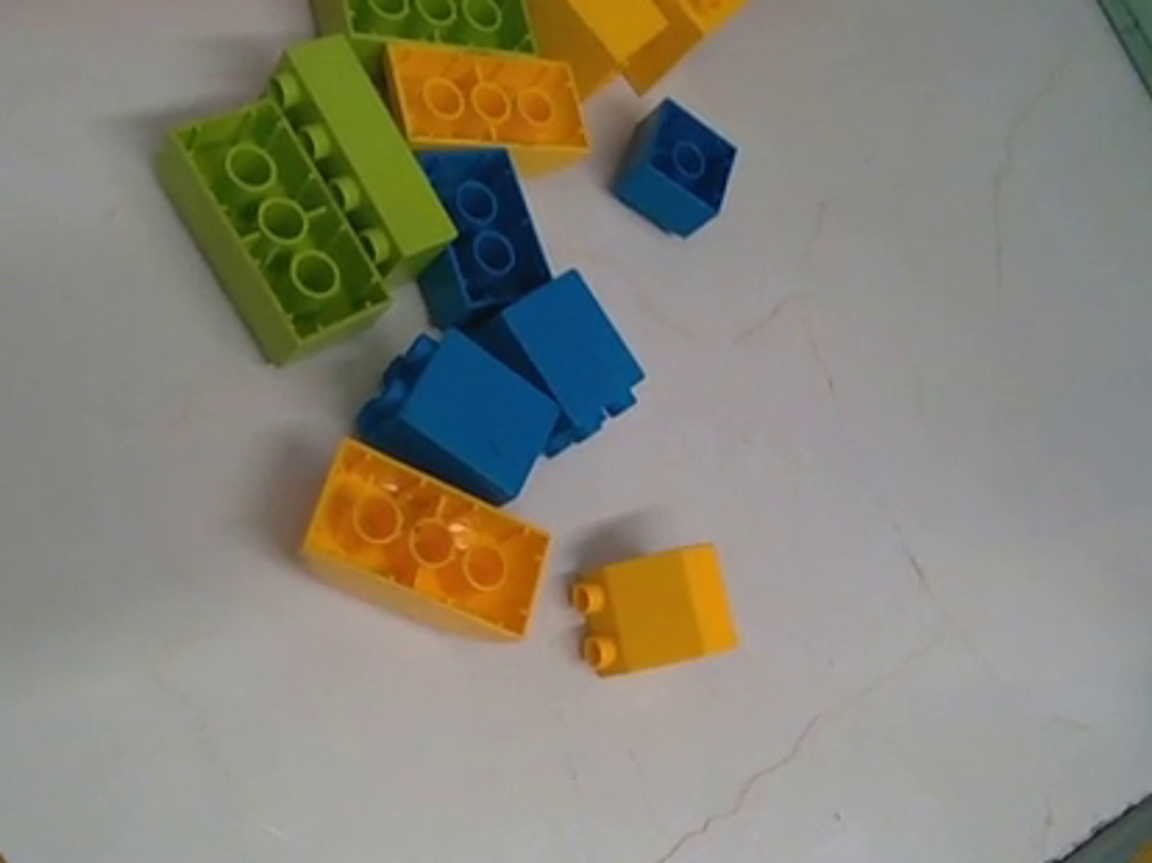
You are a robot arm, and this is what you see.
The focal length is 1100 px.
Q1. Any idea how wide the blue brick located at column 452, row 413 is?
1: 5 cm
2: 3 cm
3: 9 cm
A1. 1

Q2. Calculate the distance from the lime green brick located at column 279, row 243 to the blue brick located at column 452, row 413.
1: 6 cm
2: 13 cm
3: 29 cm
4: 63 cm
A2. 1

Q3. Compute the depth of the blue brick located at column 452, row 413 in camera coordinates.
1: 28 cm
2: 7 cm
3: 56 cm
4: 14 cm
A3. 1

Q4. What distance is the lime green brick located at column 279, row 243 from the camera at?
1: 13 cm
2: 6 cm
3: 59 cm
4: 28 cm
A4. 4

